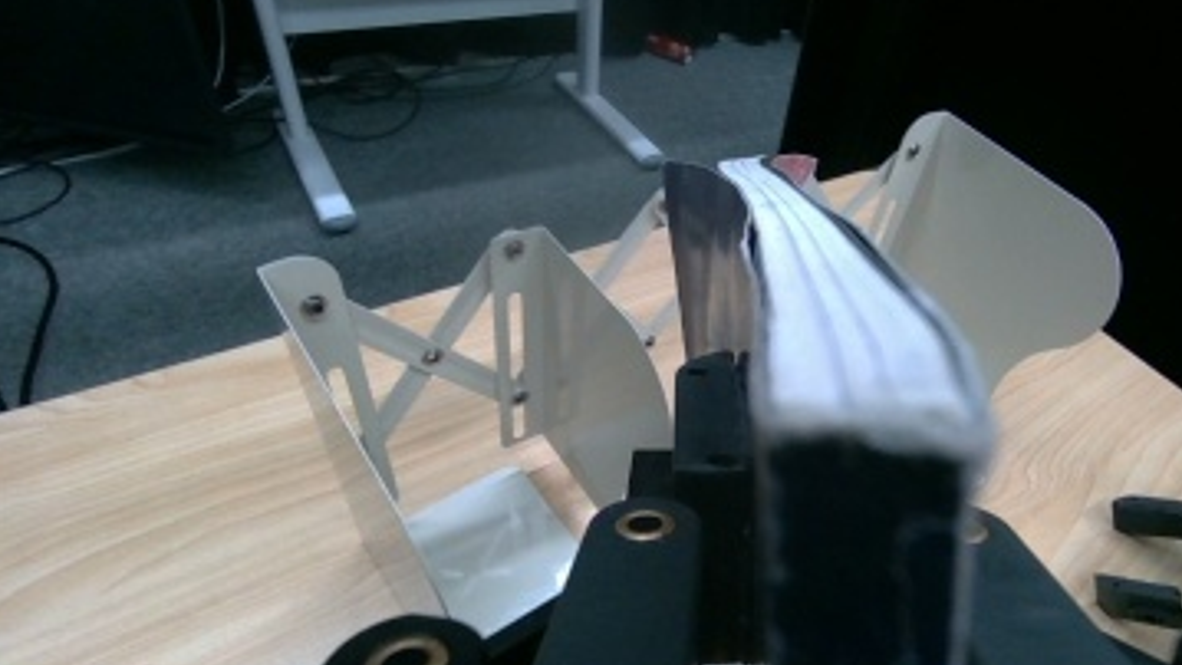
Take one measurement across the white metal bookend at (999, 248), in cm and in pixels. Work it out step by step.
Real size ≈ 14.0 cm
Edge pixels: (905, 138), (1078, 341)
Size in the image = √((1078 - 905)² + (341 - 138)²) = 267 px
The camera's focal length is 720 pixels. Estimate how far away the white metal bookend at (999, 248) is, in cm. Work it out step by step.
Depth = focal length · real size / size in the image = 720 · 14.0 / 267 = 37.8 cm
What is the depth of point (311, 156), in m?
1.568
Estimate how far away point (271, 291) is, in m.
0.228
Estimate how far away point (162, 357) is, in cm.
119.4
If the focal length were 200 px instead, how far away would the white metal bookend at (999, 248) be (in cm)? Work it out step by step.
Depth = focal length · real size / size in the image = 200 · 14.0 / 267 = 10.5 cm
